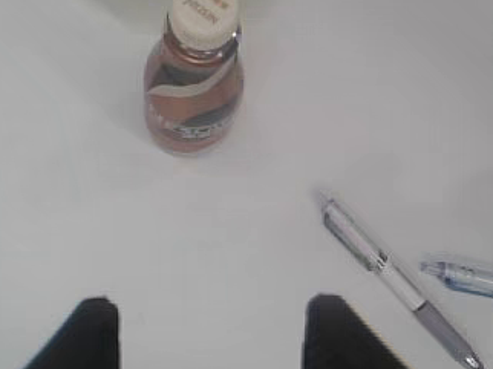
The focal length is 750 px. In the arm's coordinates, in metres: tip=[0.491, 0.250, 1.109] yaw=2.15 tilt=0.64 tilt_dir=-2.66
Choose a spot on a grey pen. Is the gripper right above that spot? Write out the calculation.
Grey pen: pixel (342, 224)
Spot straight below the gripper: (162, 356)
Error right in the image ≈ 0.111 m
Error up in the image ≈ 0.082 m
Image right, in the arm's axes = (cos(yaw), sin(yaw)) = (cos(2.15), sin(2.15)) = (-0.547, 0.837)
Image up, in the arm's axes = (-sin(yaw), cos(yaw)) = (-0.837, -0.547)
Move = error right · image right + error up · image up = 0.111 · (-0.547, 0.837) + 0.082 · (-0.837, -0.547) = (-0.129, 0.048) m
New position = tip + move = (0.491, 0.250) + (-0.129, 0.048) = (0.362, 0.298) m
Distance to move = √((-0.129)² + 0.048²) = 0.138 m
Lined up (within 0.02 m)? 0.138 ≥ 0.02, so no
